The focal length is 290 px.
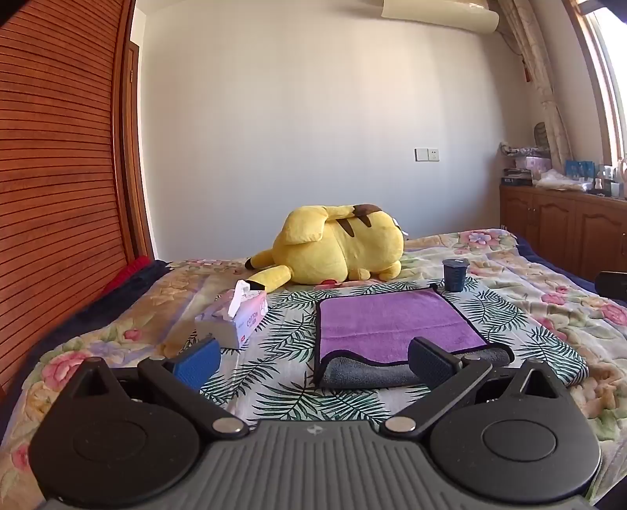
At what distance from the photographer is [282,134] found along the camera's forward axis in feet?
5.393

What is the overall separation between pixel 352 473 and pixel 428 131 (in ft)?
6.492

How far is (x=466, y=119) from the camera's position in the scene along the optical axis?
5.211 feet

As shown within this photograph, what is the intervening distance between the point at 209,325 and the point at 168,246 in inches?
64.49

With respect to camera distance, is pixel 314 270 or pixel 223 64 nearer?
pixel 314 270

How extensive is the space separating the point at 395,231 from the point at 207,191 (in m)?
1.374

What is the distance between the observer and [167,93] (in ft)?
4.984

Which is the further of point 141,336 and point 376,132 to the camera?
point 376,132

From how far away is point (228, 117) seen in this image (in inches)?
63.00

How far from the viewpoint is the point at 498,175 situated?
1.693m

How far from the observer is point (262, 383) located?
37.3 cm

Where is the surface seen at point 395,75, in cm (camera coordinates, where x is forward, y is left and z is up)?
(151.7, -50.4, 126.0)

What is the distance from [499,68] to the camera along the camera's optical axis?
1.436 m

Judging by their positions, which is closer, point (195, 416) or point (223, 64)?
point (195, 416)

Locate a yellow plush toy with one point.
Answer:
(337,245)

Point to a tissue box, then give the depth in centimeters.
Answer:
(239, 316), 48.3 centimeters

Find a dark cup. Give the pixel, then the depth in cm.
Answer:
(455, 275), 62.4 cm

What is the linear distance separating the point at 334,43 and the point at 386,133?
712 millimetres

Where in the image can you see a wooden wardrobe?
(59,177)

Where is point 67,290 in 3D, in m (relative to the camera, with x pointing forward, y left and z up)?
(0.534, 0.628, -0.046)

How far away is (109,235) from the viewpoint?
2.449ft

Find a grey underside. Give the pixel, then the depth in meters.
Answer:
[365,371], 0.370 meters

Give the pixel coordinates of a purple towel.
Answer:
(392,322)
